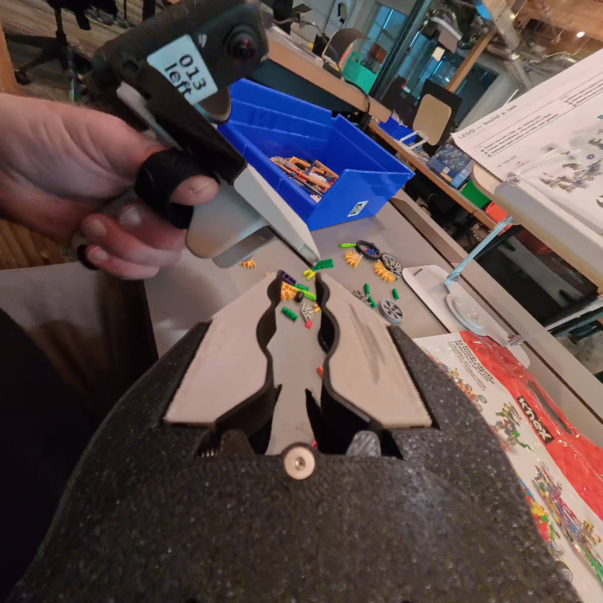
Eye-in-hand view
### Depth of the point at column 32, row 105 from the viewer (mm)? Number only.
129

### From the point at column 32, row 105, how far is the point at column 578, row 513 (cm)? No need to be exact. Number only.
52

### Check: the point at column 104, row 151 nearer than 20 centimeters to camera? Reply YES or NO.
YES.

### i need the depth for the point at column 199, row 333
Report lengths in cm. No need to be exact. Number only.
9

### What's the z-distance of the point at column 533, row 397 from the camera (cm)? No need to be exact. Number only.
34

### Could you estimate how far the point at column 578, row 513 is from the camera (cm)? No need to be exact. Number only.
25

